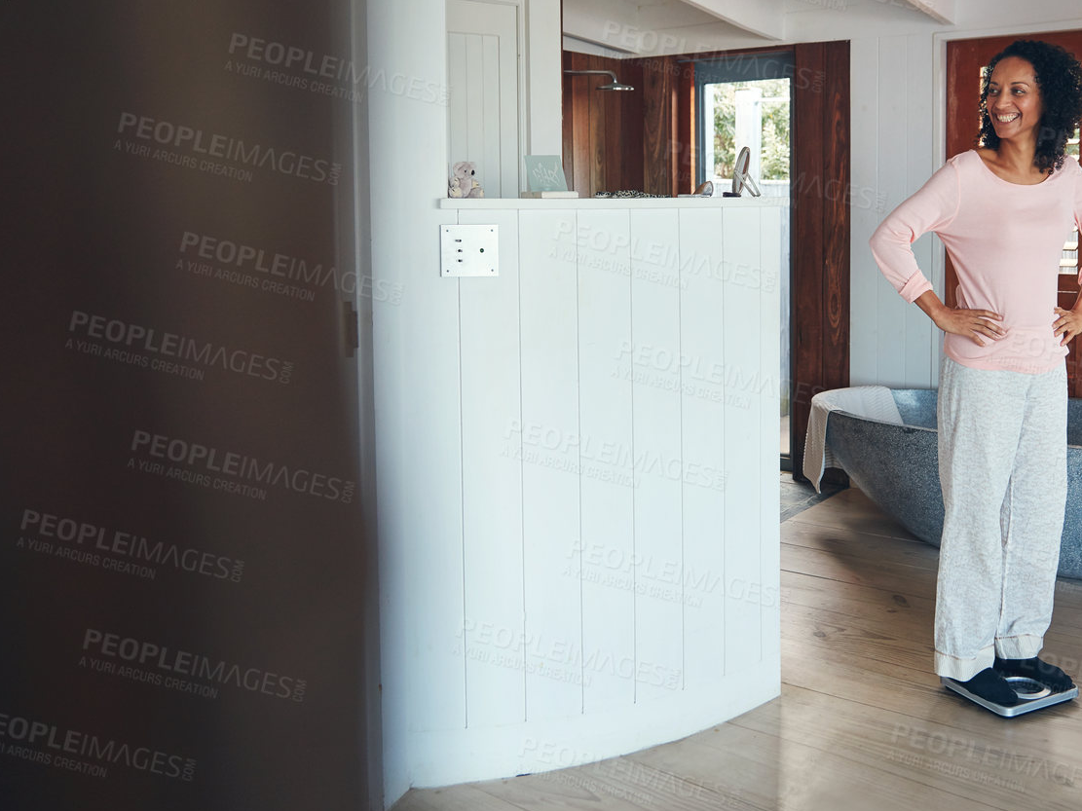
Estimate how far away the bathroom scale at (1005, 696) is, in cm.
212.1
